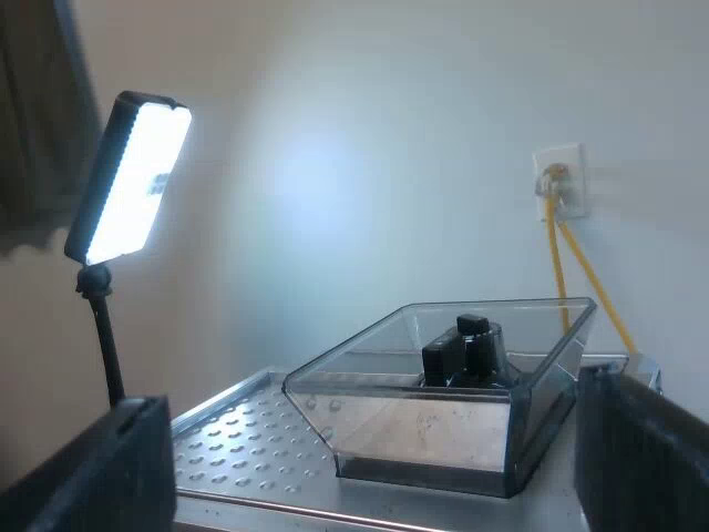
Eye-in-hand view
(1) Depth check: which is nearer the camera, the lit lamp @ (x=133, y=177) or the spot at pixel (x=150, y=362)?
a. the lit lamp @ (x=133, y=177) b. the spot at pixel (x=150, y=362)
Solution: a. the lit lamp @ (x=133, y=177)
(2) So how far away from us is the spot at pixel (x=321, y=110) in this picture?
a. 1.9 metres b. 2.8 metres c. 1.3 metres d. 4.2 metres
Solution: c. 1.3 metres
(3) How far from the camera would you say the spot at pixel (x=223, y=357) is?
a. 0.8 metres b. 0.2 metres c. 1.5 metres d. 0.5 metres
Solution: c. 1.5 metres
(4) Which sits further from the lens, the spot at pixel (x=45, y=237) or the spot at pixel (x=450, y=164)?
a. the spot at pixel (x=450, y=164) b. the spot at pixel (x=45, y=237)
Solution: b. the spot at pixel (x=45, y=237)
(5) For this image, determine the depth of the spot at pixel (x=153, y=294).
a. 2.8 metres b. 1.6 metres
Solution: b. 1.6 metres
